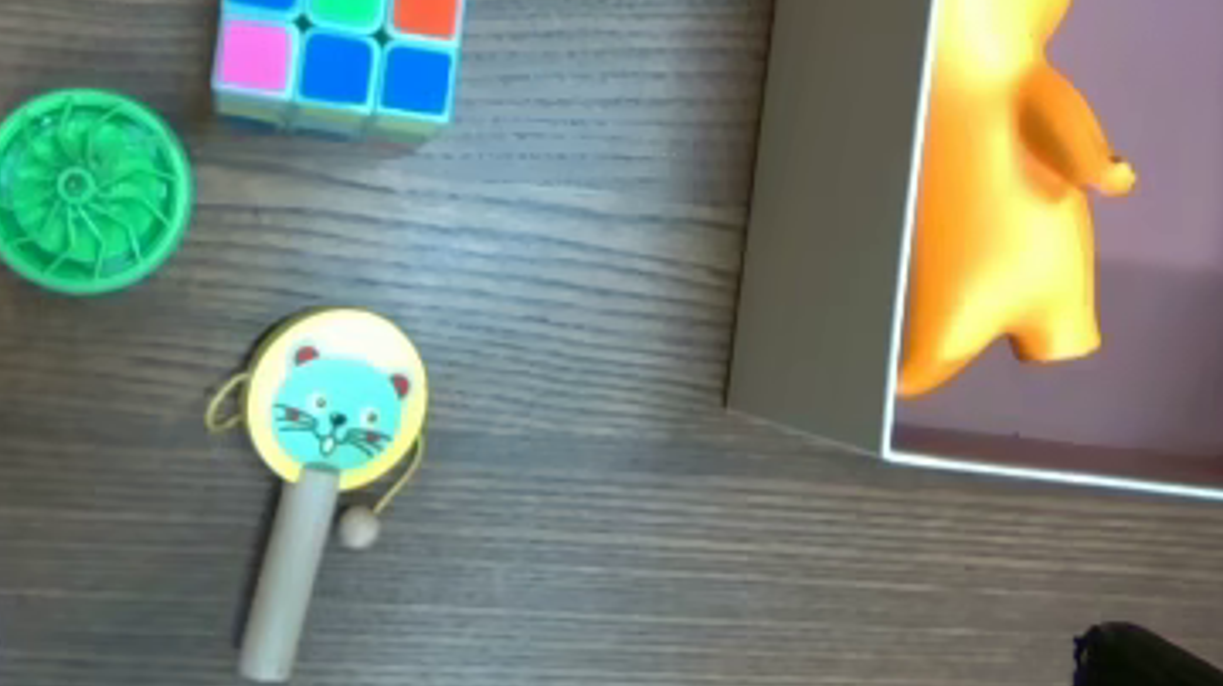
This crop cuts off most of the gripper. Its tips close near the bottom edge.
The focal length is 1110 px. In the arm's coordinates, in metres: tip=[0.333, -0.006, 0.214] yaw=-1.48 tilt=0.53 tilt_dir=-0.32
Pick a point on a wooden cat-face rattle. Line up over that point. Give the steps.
Wooden cat-face rattle: pixel (338, 399)
Where the gripper would land: (352, 409)
Offset right in the picture ≈ -0.005 m
Offset up in the picture ≈ 0.003 m
Picture right, in the arm's axes = (cos(yaw), sin(yaw)) = (cos(-1.48), sin(-1.48)) = (0.091, -0.996)
Picture up, in the arm's axes = (-sin(yaw), cos(yaw)) = (0.996, 0.091)
Move = offset right × picture right + offset up × picture up = -0.005 × (0.091, -0.996) + 0.003 × (0.996, 0.091) = (0.003, 0.005) m
Goal = tip + move = (0.333, -0.006) + (0.003, 0.005) = (0.336, -0.001) m
Distance to move = √(0.003² + 0.005²) = 0.006 m
Already lined up (within 0.02 m)? 0.006 < 0.02, so yes
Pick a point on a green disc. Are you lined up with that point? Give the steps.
Green disc: pixel (79, 161)
Where the gripper would land: (352, 409)
Offset right in the picture ≈ -0.070 m
Offset up in the picture ≈ 0.064 m
Picture right, in the arm's axes = (cos(yaw), sin(yaw)) = (cos(-1.48), sin(-1.48)) = (0.091, -0.996)
Picture up, in the arm's axes = (-sin(yaw), cos(yaw)) = (0.996, 0.091)
Move = offset right × picture right + offset up × picture up = -0.070 × (0.091, -0.996) + 0.064 × (0.996, 0.091) = (0.057, 0.076) m
Goal = tip + move = (0.333, -0.006) + (0.057, 0.076) = (0.390, 0.070) m
Distance to move = √(0.057² + 0.076²) = 0.095 m
Lined up (within 0.02 m)? 0.095 ≥ 0.02, so no
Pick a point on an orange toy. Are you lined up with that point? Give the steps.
Orange toy: pixel (1000, 253)
Where the gripper would land: (352, 409)
Offset right in the picture ≈ 0.165 m
Offset up in the picture ≈ 0.044 m
Picture right, in the arm's axes = (cos(yaw), sin(yaw)) = (cos(-1.48), sin(-1.48)) = (0.091, -0.996)
Picture up, in the arm's axes = (-sin(yaw), cos(yaw)) = (0.996, 0.091)
Move = offset right × picture right + offset up × picture up = 0.165 × (0.091, -0.996) + 0.044 × (0.996, 0.091) = (0.059, -0.160) m
Goal = tip + move = (0.333, -0.006) + (0.059, -0.160) = (0.392, -0.166) m
Distance to move = √(0.059² + (-0.160)²) = 0.171 m
Lined up (within 0.02 m)? 0.171 ≥ 0.02, so no
